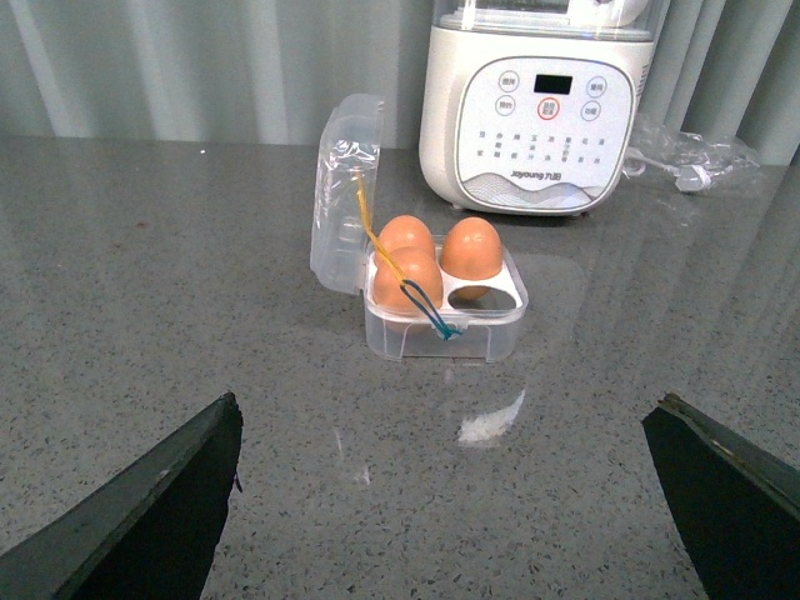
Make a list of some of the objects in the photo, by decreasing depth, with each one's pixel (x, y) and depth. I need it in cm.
- clear plastic bag: [696, 164], 60.3 cm
- white power plug: [689, 178], 60.0 cm
- white kitchen appliance: [530, 106], 42.4 cm
- brown egg: [404, 230], 32.8 cm
- brown egg: [471, 250], 32.5 cm
- clear plastic egg container: [486, 315], 29.3 cm
- brown egg: [418, 266], 29.2 cm

